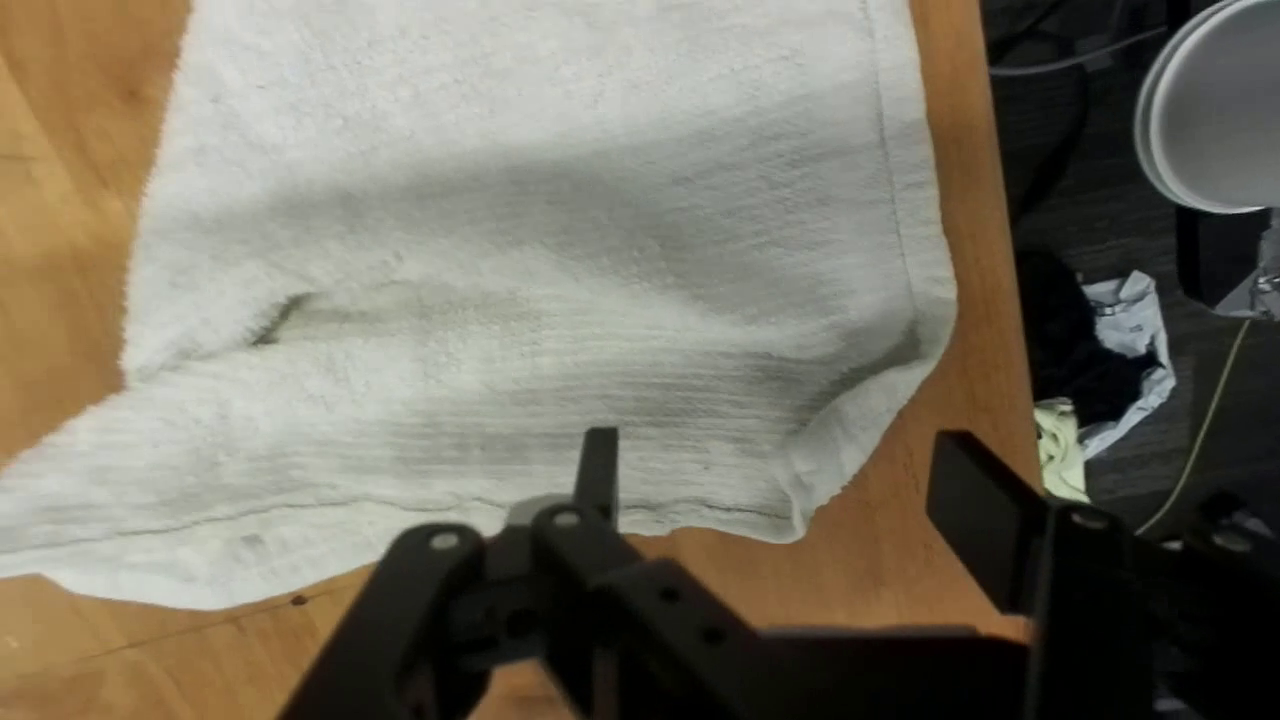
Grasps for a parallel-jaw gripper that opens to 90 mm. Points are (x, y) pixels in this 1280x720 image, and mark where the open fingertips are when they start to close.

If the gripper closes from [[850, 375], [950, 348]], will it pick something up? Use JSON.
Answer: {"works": false, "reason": "finger_hits_object"}

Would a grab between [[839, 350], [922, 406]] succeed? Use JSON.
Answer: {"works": true}

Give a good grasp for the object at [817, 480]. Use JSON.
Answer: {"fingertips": [[805, 378], [900, 434]]}

